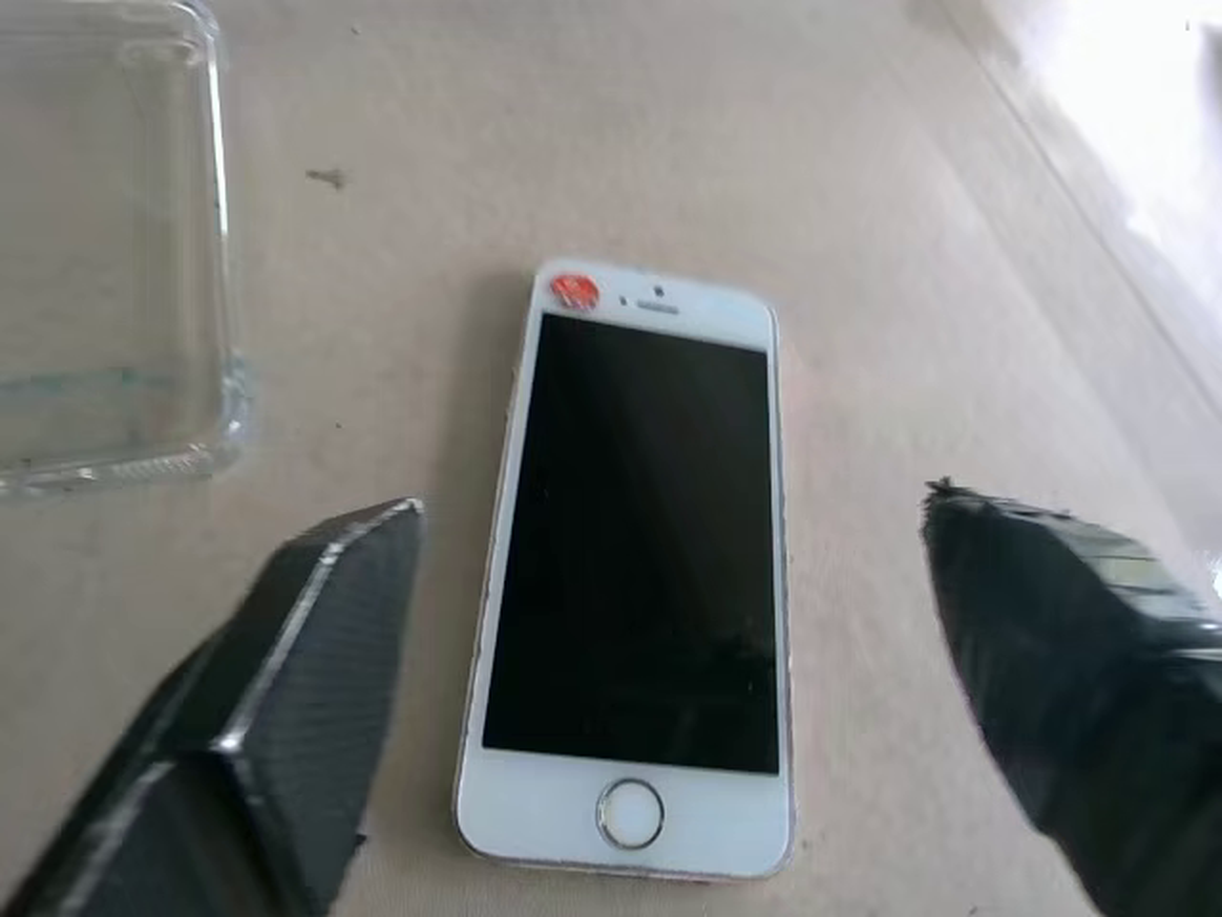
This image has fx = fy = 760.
I'd like to know the width of the white smartphone at (625,736).
[A] 10.0 centimeters
[B] 5.5 centimeters
[C] 18.1 centimeters
[D] 3.0 centimeters
[B] 5.5 centimeters
Let me know the depth of the white smartphone at (625,736).
[A] 12.4 centimeters
[B] 6.2 centimeters
[C] 24.6 centimeters
[D] 48.8 centimeters
[A] 12.4 centimeters
how big is the white smartphone at (625,736) lengthwise
[A] 11.8 centimeters
[B] 3.8 centimeters
[C] 6.7 centimeters
[D] 20.9 centimeters
[A] 11.8 centimeters
